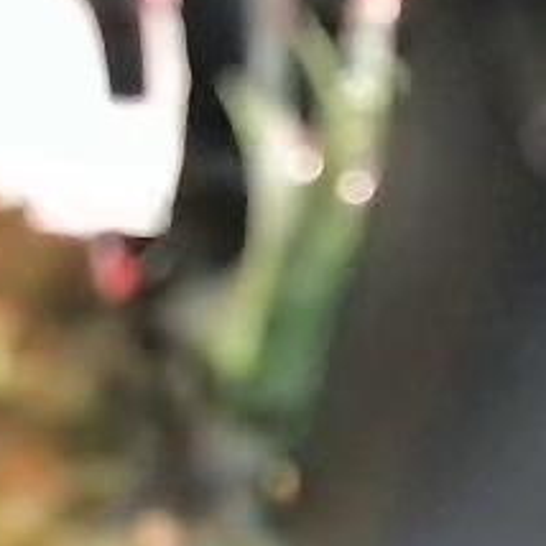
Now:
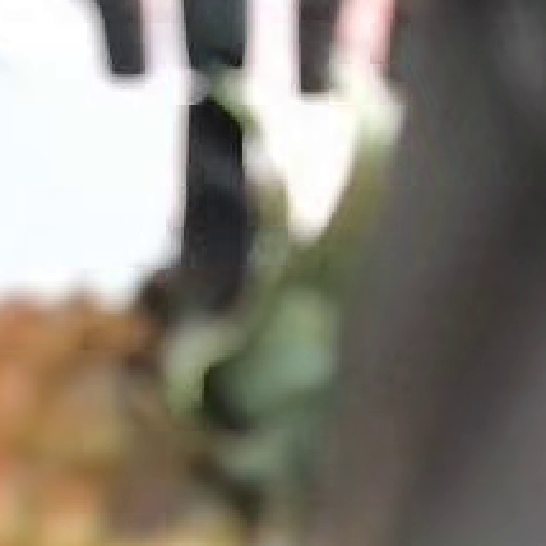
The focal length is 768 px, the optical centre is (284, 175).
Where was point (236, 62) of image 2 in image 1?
on the gripper
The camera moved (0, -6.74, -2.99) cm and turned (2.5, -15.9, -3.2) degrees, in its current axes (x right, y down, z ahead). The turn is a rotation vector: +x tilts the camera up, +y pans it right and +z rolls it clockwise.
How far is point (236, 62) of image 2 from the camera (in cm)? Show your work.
Match in image 1: it moves with the camera, so can't triangulate
Depth by eye ≈ 12.7 cm
